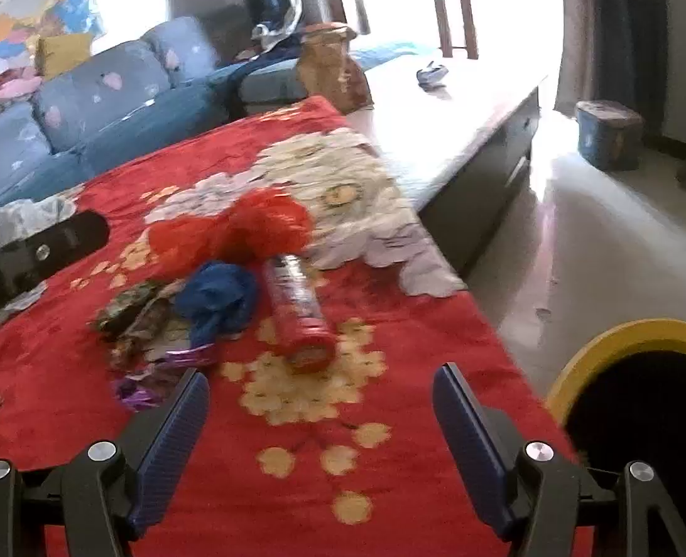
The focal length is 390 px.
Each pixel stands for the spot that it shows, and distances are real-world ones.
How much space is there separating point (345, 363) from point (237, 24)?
123.69 inches

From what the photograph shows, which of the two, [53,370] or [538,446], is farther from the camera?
[53,370]

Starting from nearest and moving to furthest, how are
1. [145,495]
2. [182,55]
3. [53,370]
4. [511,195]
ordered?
[145,495], [53,370], [511,195], [182,55]

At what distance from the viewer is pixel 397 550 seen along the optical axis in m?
0.138

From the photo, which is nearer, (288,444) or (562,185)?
(288,444)

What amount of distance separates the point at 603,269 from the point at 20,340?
1326 mm

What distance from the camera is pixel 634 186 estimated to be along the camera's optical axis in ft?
4.112

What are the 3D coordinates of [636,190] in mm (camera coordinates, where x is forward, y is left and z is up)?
(1233, -1224, 360)

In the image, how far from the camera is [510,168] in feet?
3.609

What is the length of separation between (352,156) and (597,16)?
1723mm

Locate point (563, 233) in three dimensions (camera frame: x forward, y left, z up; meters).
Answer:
(1.135, -0.737, 0.147)

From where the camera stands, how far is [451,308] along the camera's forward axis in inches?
9.39

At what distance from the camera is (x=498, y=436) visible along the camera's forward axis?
0.263ft

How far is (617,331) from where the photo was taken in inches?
10.08

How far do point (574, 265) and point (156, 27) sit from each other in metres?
3.065

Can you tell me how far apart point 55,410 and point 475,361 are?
30.2 centimetres

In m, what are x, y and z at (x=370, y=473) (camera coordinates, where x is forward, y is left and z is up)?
(0.171, -0.015, -0.095)

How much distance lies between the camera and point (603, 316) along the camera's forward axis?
868mm

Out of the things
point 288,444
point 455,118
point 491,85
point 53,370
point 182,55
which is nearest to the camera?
point 288,444

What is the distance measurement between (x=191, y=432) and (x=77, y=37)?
10.212 feet

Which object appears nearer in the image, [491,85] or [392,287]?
[392,287]

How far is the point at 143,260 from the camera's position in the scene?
36.3 centimetres

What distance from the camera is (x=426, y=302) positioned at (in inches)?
9.79
